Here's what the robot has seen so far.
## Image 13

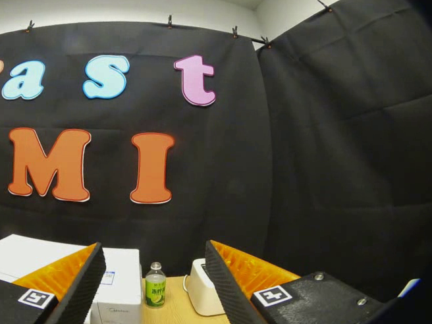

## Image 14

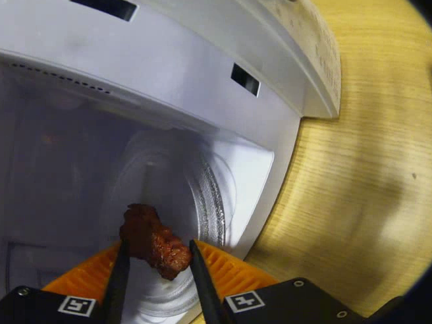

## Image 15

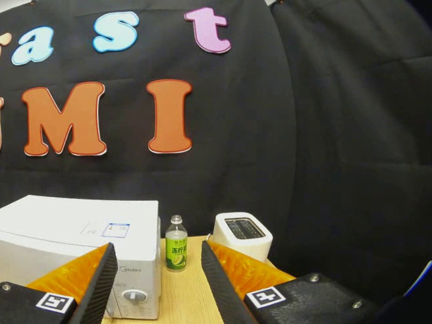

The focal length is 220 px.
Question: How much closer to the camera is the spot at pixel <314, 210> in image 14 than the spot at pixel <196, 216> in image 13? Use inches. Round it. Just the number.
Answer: 25

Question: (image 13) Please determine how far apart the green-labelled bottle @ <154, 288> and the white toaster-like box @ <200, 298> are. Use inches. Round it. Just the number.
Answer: 5

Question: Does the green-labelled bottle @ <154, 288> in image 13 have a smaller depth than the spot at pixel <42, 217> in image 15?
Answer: no

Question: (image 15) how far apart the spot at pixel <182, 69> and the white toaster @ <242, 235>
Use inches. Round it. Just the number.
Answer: 26

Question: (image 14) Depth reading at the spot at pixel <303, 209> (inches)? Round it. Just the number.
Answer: 6

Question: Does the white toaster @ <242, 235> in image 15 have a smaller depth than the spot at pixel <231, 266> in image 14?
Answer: no

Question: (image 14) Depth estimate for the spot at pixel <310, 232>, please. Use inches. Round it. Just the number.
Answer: 6

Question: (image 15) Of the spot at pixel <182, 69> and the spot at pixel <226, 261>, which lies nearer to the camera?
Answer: spot at pixel <226, 261>

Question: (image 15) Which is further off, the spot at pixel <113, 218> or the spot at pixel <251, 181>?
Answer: spot at pixel <251, 181>

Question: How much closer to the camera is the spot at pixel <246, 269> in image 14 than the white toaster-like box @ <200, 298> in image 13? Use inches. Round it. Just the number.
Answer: 15

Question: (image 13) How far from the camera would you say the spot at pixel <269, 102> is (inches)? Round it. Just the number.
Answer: 39

